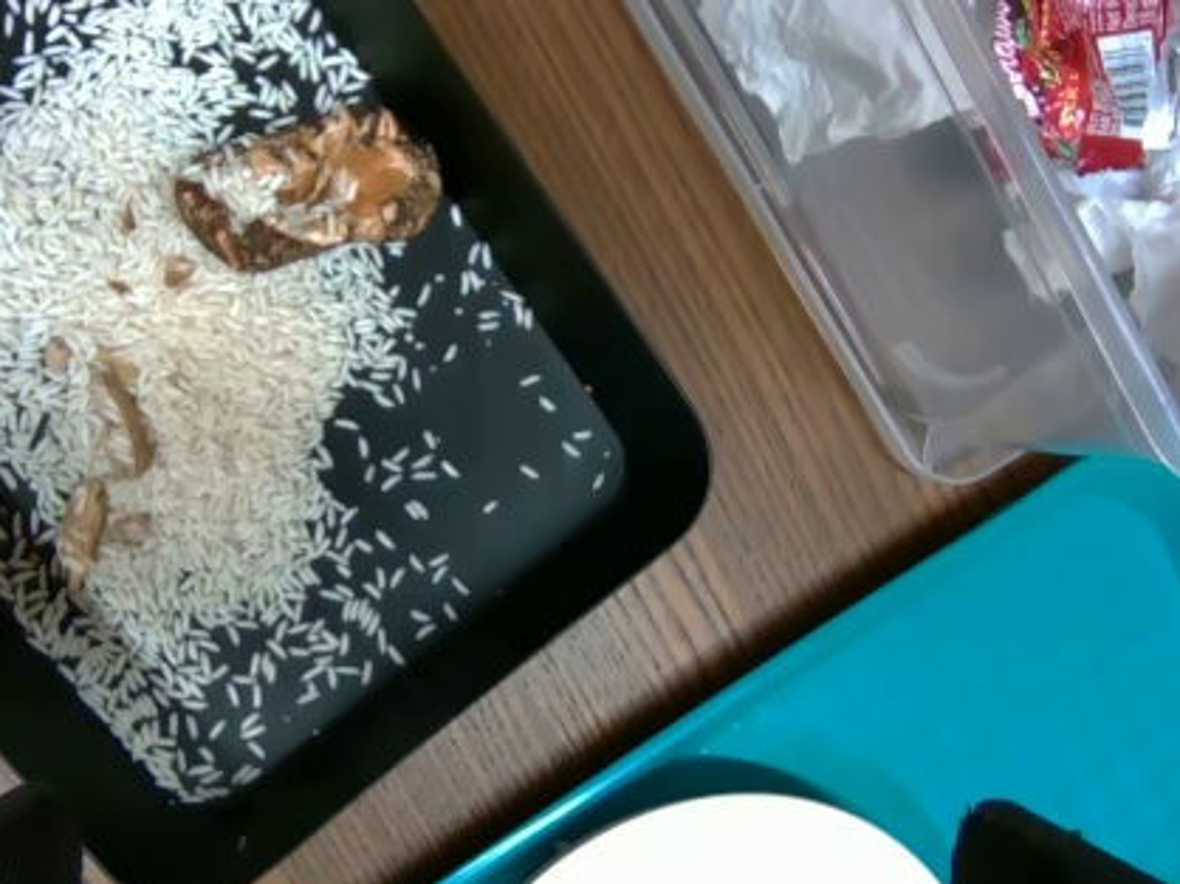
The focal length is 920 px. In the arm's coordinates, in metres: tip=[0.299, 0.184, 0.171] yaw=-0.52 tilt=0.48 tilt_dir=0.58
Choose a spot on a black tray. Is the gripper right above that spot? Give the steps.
Black tray: pixel (187, 851)
Going straight down, the gripper lands at: (379, 608)
Offset right in the image ≈ -0.051 m
Offset up in the image ≈ -0.062 m
Image right, in the arm's axes = (cos(yaw), sin(yaw)) = (cos(-0.52), sin(-0.52)) = (0.868, -0.497)
Image up, in the arm's axes = (-sin(yaw), cos(yaw)) = (0.497, 0.868)
Move = offset right · image right + offset up · image up = -0.051 · (0.868, -0.497) + (-0.062) · (0.497, 0.868) = (-0.075, -0.028) m
Goal = tip + move = (0.299, 0.184) + (-0.075, -0.028) = (0.224, 0.156) m
Distance to move = √((-0.075)² + (-0.028)²) = 0.080 m
Lined up (within 0.02 m)? 0.080 ≥ 0.02, so no
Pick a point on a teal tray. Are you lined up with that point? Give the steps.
Teal tray: pixel (1060, 676)
Going straight down, the gripper lands at: (379, 608)
Offset right in the image ≈ 0.235 m
Offset up in the image ≈ -0.029 m
Image right, in the arm's axes = (cos(yaw), sin(yaw)) = (cos(-0.52), sin(-0.52)) = (0.868, -0.497)
Image up, in the arm's axes = (-sin(yaw), cos(yaw)) = (0.497, 0.868)
Move = offset right · image right + offset up · image up = 0.235 · (0.868, -0.497) + (-0.029) · (0.497, 0.868) = (0.190, -0.142) m
Goal = tip + move = (0.299, 0.184) + (0.190, -0.142) = (0.489, 0.042) m
Distance to move = √(0.190² + (-0.142)²) = 0.237 m
Lined up (within 0.02 m)? 0.237 ≥ 0.02, so no
